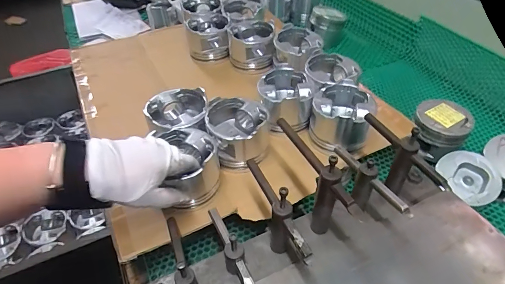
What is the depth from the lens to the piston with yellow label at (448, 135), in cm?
65.6
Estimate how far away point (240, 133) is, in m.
0.51
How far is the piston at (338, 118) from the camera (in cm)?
58.0
